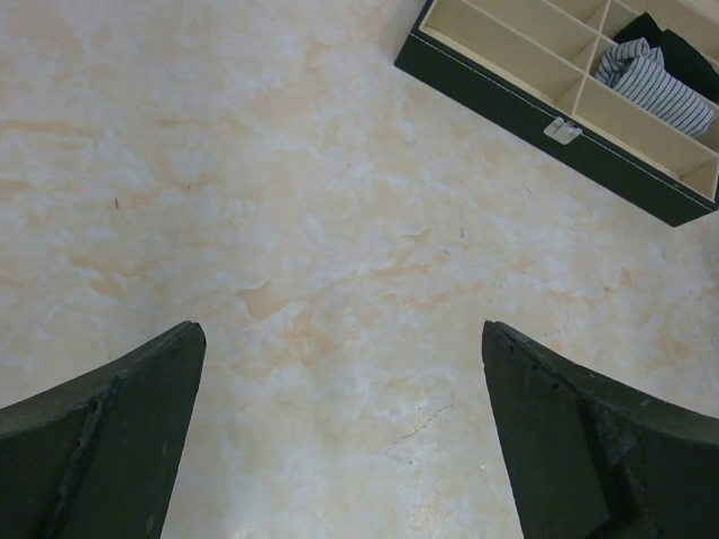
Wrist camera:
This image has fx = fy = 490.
**Point (695, 327) and point (420, 419): which is further from the camera?**
In terms of distance to the camera, between point (695, 327) and point (420, 419) the larger belongs to point (695, 327).

**How much further from the camera does point (582, 97) appear to be than point (626, 501)? Give it in mm.**
The depth of point (582, 97) exceeds that of point (626, 501) by 419 millimetres.

**How far is point (562, 310) from where the picture was taken? Give it in mm.**
Along the camera's viewing axis, point (562, 310) is 448 millimetres out.

**Which of point (598, 514) and point (430, 323) is the camera farther from?**
In this photo, of point (598, 514) and point (430, 323), the more distant one is point (430, 323).

**Point (562, 310) from point (420, 419), distance? Give it in mm.**
As the crow flies, point (562, 310) to point (420, 419) is 171 millimetres.

**Compute the norm of the vector from point (598, 514) to point (626, 501). Give it in mm.**
The distance of point (598, 514) from point (626, 501) is about 10 millimetres.

**So how far is point (582, 97) from point (695, 327)? Give it in mm.**
The estimated distance from point (695, 327) to point (582, 97) is 254 millimetres.

